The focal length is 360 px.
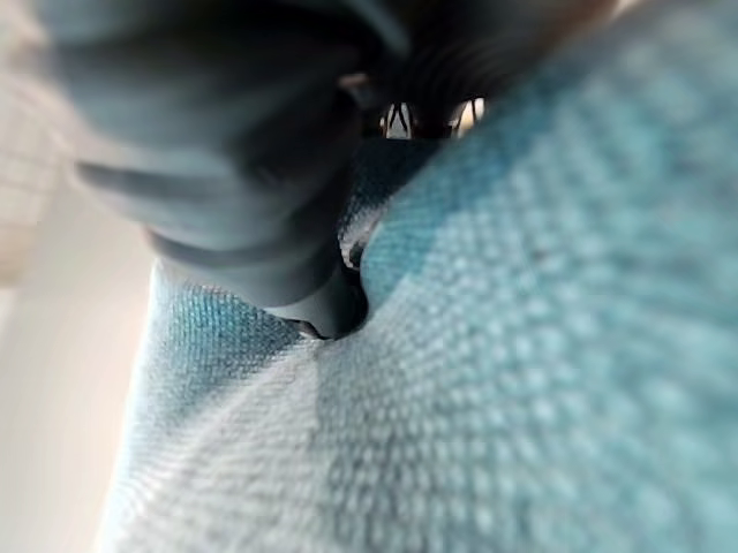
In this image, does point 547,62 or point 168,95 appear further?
point 547,62

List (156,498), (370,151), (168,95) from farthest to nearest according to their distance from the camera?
(370,151)
(156,498)
(168,95)

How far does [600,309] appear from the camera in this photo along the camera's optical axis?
62 millimetres

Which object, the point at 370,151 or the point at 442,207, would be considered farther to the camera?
the point at 370,151

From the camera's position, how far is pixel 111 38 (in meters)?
0.036

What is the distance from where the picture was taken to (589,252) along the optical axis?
6.3 centimetres

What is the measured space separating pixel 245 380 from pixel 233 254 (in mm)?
55

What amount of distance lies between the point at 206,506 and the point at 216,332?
0.049 m

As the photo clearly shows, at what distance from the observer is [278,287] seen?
2.80 inches

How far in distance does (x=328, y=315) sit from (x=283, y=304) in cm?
2.1

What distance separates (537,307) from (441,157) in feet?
0.152

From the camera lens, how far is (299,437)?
0.066m

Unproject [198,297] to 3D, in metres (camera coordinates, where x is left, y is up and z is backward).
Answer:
(0.047, -0.001, -0.113)

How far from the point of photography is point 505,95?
0.240 ft

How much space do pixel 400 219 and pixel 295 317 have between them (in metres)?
0.035

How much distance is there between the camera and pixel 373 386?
0.070 meters

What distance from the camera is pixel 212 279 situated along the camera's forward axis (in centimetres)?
6.6

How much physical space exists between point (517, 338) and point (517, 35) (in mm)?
51

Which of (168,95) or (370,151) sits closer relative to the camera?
(168,95)

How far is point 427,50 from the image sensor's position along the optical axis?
2.55 inches

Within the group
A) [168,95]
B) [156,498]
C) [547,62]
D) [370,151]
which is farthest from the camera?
[370,151]

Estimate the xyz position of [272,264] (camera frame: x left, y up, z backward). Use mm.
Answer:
(14, 5, -64)

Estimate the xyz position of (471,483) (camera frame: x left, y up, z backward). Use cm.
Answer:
(-1.8, -2.9, -5.6)
